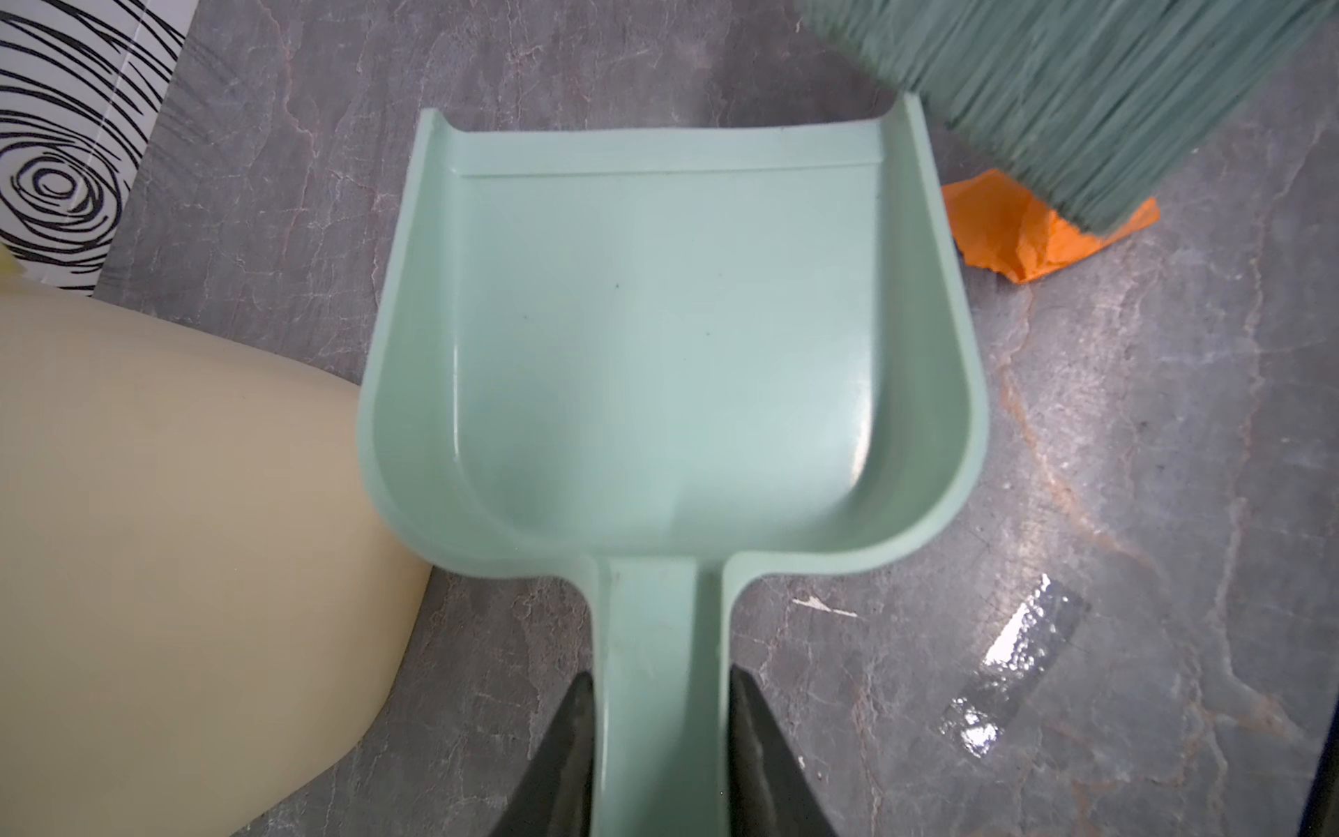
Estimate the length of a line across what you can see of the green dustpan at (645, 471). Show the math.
Real span ≈ 12.8 cm
Endpoints: (364, 480), (981, 461)
Span in the image = √((981 - 364)² + (480 - 461)²) = 617 px
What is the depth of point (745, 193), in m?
0.140
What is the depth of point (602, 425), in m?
0.130
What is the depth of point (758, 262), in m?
0.136
